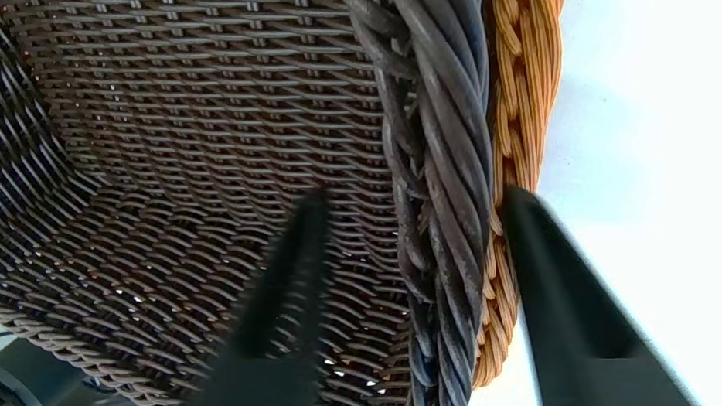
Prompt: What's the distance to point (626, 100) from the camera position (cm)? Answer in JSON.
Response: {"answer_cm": 24}

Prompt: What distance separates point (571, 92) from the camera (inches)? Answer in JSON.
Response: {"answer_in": 10}

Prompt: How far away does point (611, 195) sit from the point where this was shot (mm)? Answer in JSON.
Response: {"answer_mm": 262}

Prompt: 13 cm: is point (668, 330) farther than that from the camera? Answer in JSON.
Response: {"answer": true}

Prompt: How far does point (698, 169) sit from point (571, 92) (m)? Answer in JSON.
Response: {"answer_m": 0.07}

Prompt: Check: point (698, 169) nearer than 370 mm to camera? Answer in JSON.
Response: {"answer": true}

